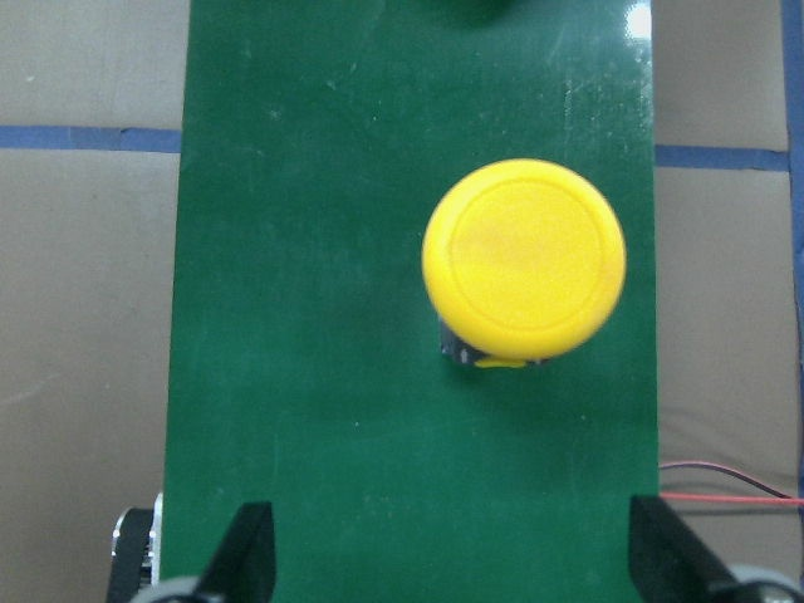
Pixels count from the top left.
In this picture, how far from the camera is the yellow button at (523, 256) (centimeters)? No need to be exact.
Answer:
Approximately 13 cm.
how to center the jaws on the yellow button at (523, 256)? left or right, up or down, how much
(in centimeters) No need to be exact.
Answer:
Needs 1 cm to the right and 7 cm up to point at the yellow button at (523, 256).
